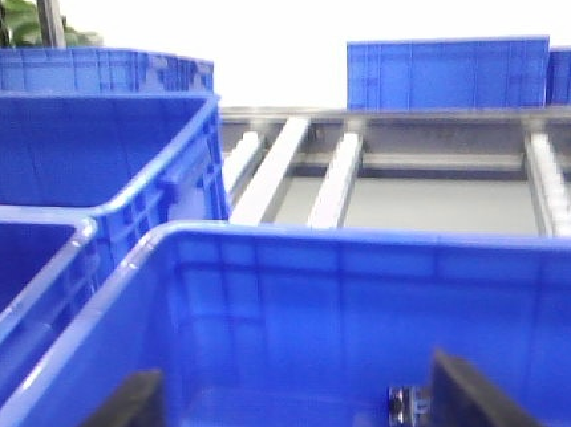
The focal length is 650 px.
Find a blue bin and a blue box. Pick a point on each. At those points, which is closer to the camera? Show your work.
Blue bin: pixel (279, 330), depth ≈ 50.7 cm
Blue box: pixel (444, 74), depth ≈ 125.1 cm
Depths: 50.7 < 125.1
Answer: blue bin
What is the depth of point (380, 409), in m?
0.52
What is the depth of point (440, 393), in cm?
10.6
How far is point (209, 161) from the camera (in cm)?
70.4
